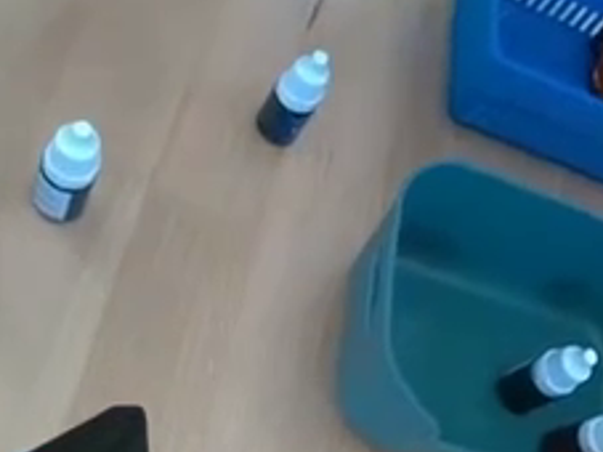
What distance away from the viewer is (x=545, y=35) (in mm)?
470

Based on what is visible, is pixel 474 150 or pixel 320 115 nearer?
pixel 320 115

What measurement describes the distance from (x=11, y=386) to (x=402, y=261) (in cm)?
16.3

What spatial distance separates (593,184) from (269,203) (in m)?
0.183

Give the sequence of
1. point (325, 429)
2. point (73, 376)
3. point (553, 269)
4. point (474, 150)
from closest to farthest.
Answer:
point (73, 376), point (325, 429), point (553, 269), point (474, 150)

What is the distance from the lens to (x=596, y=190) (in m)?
0.437

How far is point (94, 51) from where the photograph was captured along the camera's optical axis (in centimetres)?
35.3

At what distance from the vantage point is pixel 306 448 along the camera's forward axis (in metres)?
0.312

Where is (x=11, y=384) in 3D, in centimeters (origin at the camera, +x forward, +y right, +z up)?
(28.1, -9.4, -5.2)

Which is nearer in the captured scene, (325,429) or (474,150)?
(325,429)

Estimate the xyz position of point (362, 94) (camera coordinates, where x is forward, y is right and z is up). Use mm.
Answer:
(401, 28, 59)

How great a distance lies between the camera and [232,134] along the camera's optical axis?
361 mm

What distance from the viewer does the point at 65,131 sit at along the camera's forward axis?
283mm

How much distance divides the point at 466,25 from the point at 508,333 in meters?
0.147

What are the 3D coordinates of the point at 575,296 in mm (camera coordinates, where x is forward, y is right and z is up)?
(378, 121, -31)

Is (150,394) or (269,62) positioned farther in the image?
(269,62)

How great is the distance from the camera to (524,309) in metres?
0.379

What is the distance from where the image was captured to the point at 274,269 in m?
0.340

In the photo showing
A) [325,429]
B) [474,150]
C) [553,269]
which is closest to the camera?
[325,429]

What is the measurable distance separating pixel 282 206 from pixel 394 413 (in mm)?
108

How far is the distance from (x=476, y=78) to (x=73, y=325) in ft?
0.668

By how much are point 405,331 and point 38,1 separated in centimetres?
19.6

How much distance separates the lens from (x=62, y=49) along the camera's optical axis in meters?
0.347
